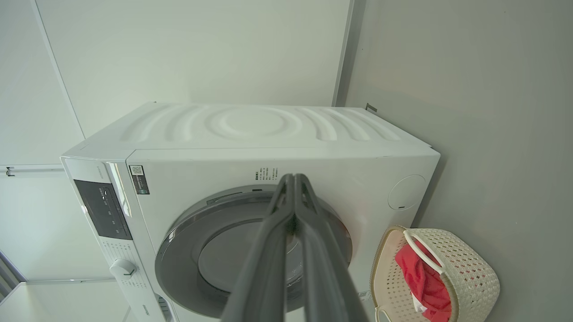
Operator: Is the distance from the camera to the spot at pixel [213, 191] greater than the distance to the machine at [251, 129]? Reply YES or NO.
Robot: NO
